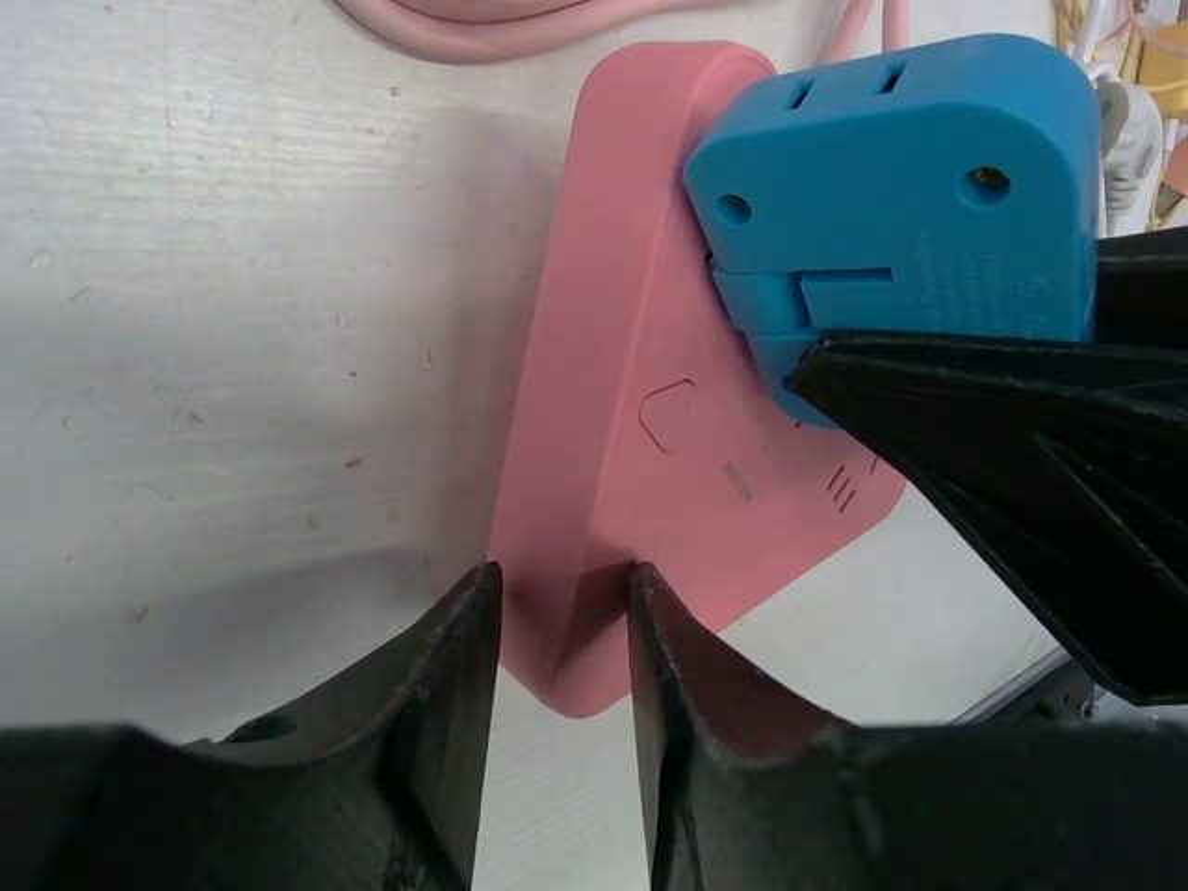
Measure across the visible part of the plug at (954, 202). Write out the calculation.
True span ≈ 5.8 cm
Edge pixels: (715, 282), (1099, 154)
Span in the image = √((1099 − 715)² + (282 − 154)²) = 405 px
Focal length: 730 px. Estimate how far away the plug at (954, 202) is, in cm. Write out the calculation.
Depth = focal length × true span / span in the image = 730 × 5.8 / 405 = 10.5 cm
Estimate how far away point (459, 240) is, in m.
0.166
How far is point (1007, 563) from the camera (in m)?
0.124
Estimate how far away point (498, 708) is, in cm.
19.7
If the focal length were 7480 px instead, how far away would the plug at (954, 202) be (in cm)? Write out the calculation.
Depth = focal length × true span / span in the image = 7480 × 5.8 / 405 = 107.1 cm
